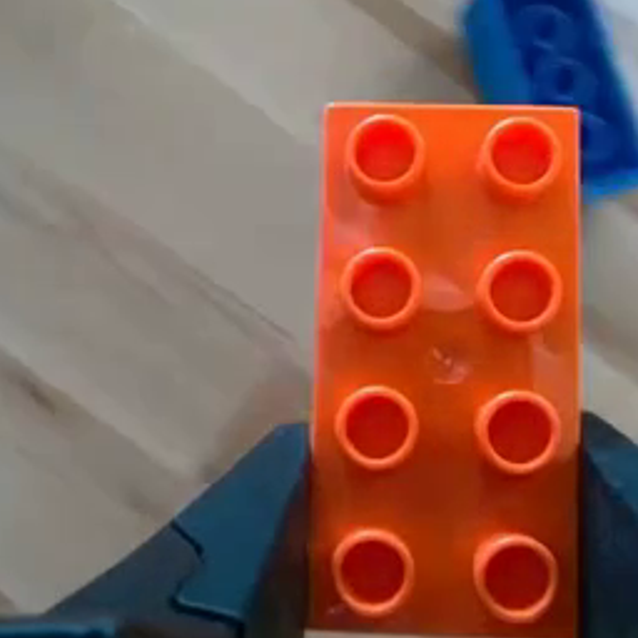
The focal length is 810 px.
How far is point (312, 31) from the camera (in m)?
0.23
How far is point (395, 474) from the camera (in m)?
0.09
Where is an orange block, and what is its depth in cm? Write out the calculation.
Position in the image: (442, 552)
Opposite edges: (442, 634), (450, 106)
Size in pixels = √((450 - 442)² + (634 - 106)²) = 528 px
Actual size ≈ 5.9 cm
Depth = focal length · actual size / size in pixels = 810 · 5.9 / 528 = 9.1 cm
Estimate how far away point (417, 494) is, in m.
0.09
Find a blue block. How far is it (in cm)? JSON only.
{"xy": [542, 56], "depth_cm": 22.3}
